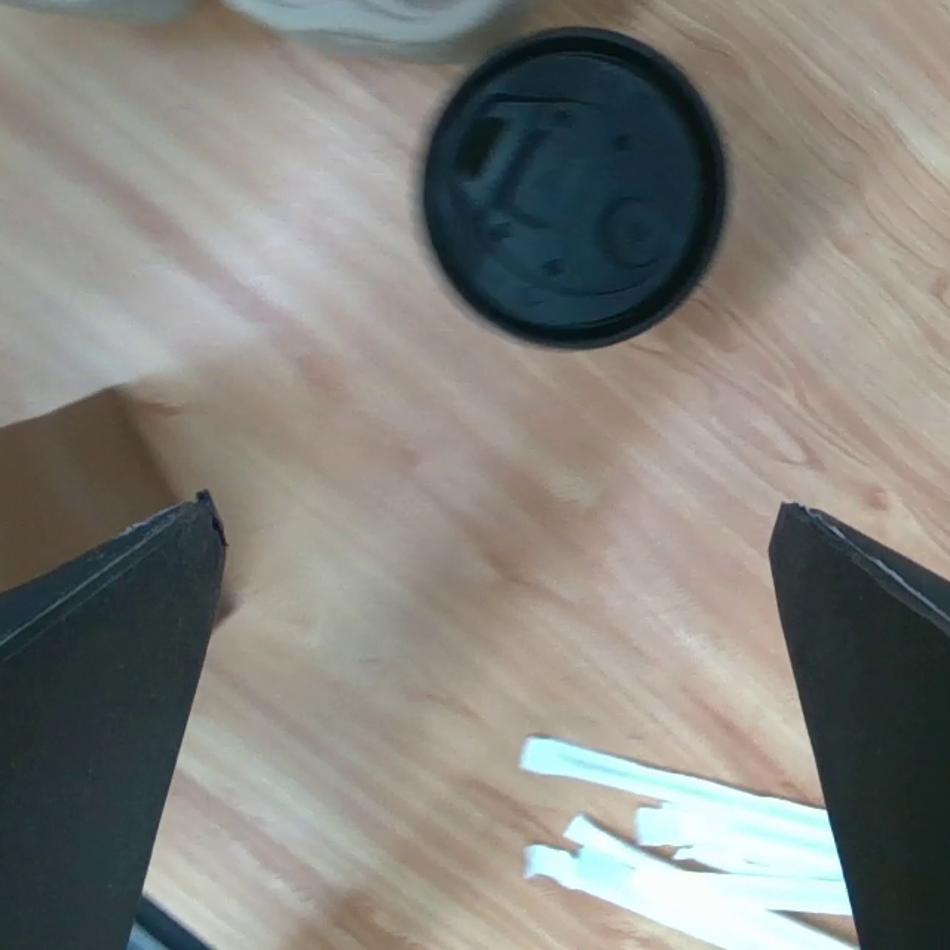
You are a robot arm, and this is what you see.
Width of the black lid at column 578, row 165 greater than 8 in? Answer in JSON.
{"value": false}

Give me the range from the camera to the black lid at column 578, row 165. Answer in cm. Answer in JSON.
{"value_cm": 25.6}

